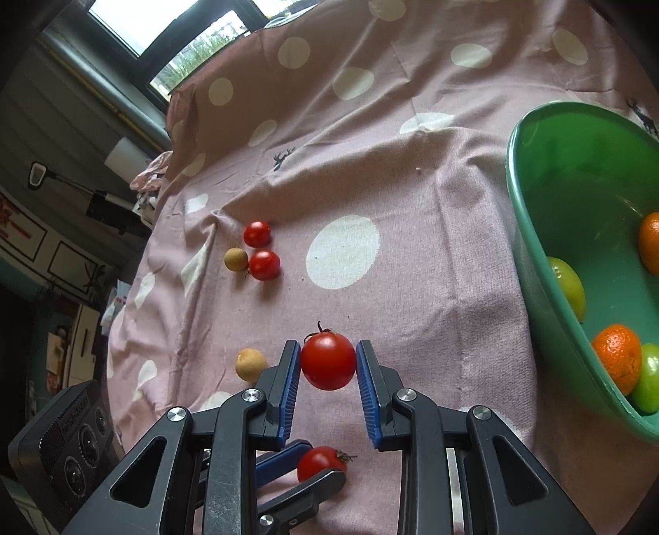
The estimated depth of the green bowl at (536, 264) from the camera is 6.6 centimeters.
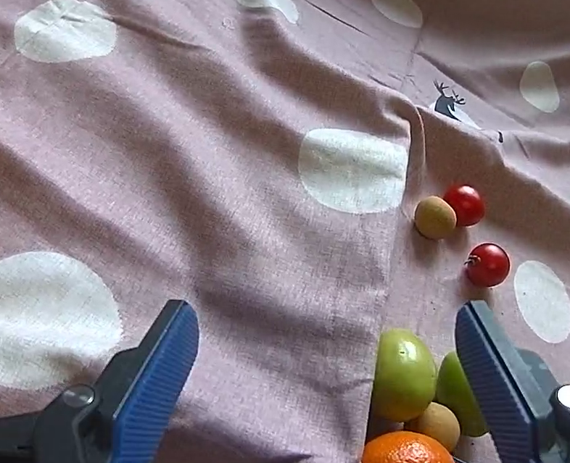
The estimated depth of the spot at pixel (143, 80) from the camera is 23.5 centimeters.
